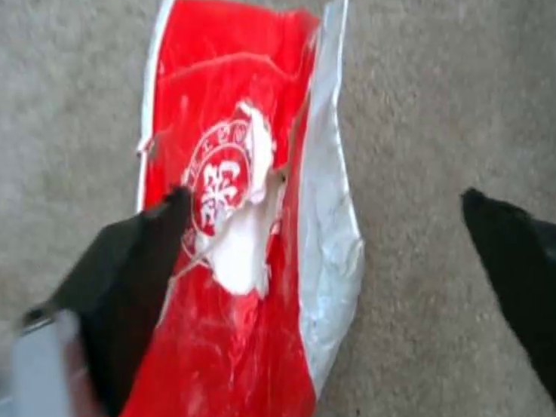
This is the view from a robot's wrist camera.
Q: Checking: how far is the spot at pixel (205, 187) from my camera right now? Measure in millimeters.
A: 148 mm
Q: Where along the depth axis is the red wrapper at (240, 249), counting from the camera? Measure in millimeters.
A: 140 mm
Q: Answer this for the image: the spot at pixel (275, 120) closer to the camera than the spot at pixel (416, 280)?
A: Yes
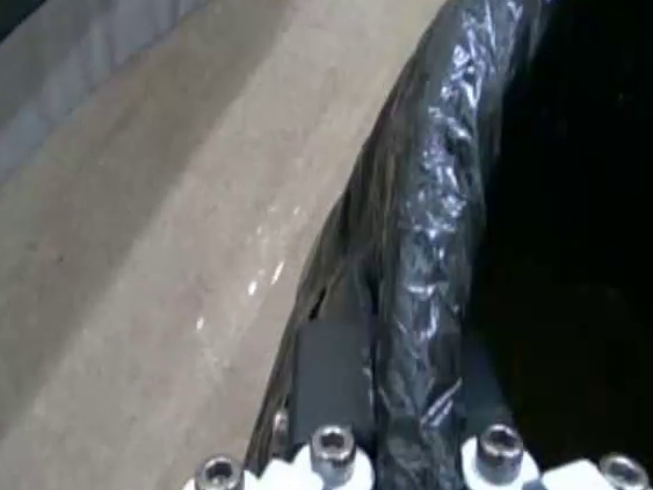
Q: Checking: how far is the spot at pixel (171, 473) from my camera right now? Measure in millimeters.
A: 462 mm
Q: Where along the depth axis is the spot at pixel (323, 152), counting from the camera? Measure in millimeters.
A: 668 mm
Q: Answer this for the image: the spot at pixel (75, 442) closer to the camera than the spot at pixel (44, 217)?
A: Yes
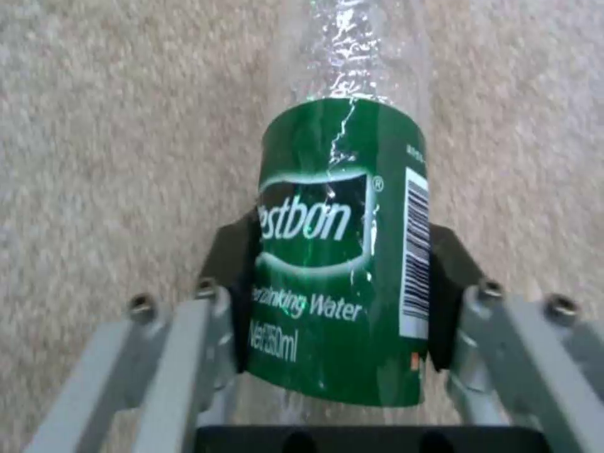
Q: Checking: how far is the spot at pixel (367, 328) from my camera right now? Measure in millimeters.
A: 81 mm
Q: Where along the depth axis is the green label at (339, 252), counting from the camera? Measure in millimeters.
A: 84 mm
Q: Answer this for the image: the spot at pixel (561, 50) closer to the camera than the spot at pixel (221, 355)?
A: No
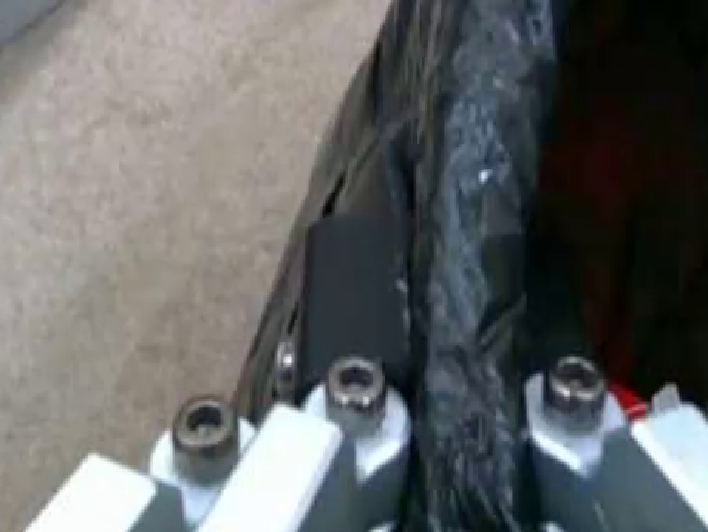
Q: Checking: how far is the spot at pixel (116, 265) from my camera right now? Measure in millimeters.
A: 446 mm
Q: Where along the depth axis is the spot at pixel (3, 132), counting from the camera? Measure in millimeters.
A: 471 mm
